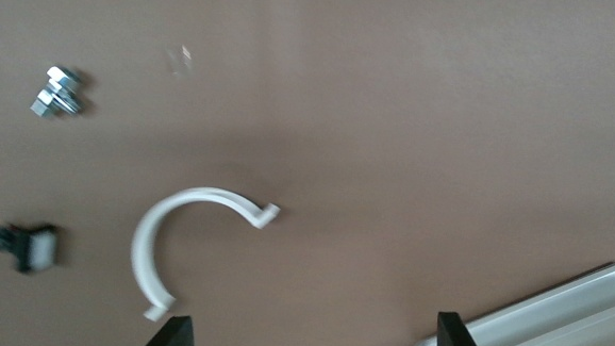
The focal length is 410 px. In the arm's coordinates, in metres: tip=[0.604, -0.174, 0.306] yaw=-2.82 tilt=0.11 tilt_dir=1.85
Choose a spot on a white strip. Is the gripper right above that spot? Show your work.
White strip: pixel (145, 273)
Where the gripper would land: (335, 169)
Gap right in the picture: about -0.221 m
Gap up in the picture: about -0.113 m
Picture right, in the arm's axes = (cos(yaw), sin(yaw)) = (cos(-2.82), sin(-2.82)) = (-0.949, -0.316)
Picture up, in the arm's axes = (-sin(yaw), cos(yaw)) = (0.316, -0.949)
Move = gap right * picture right + gap up * picture up = -0.221 * (-0.949, -0.316) + (-0.113) * (0.316, -0.949) = (0.174, 0.177) m
Target = tip + move = (0.604, -0.174) + (0.174, 0.177) = (0.778, 0.003) m
Distance to move = sqrt(0.174^2 + 0.177^2) = 0.248 m
Lined up (within 0.02 m)? 0.248 >= 0.02, so no
